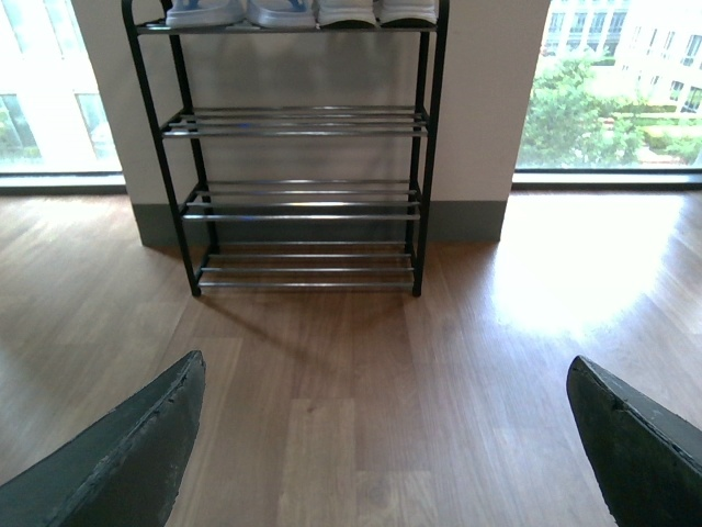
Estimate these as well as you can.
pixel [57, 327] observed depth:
90 centimeters.
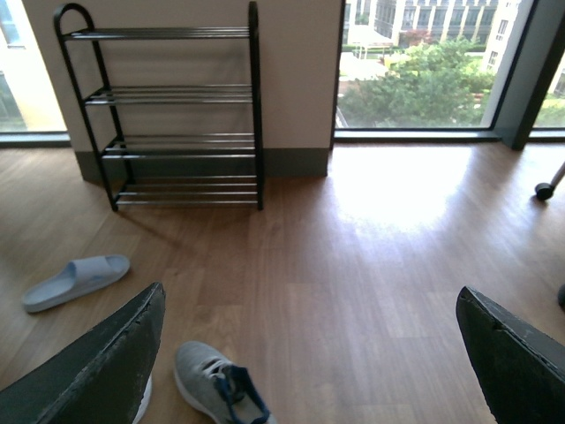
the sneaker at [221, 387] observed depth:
49 centimeters.
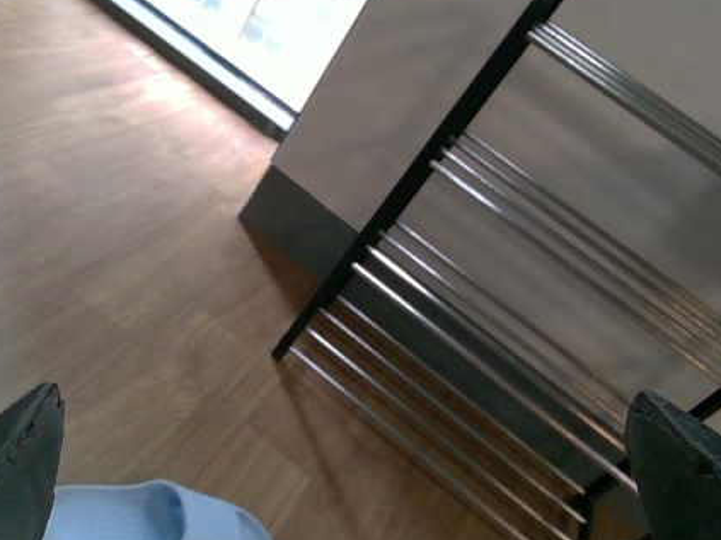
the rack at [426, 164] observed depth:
73 centimeters.
